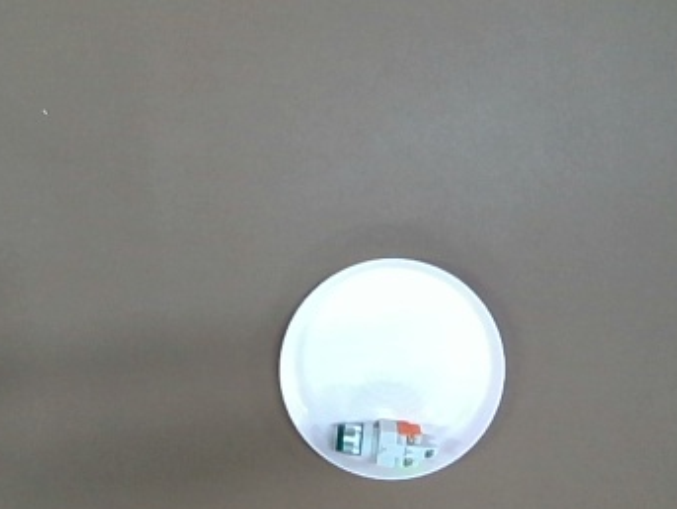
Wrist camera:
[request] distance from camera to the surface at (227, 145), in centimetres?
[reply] 63.6 cm
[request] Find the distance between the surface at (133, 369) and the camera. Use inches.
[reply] 25.3 in
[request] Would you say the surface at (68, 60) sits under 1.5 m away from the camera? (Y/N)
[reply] Y
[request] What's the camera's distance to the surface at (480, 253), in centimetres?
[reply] 63.6 cm
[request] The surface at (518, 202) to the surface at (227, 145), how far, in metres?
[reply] 0.243 m
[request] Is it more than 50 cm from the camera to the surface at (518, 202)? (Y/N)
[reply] Y
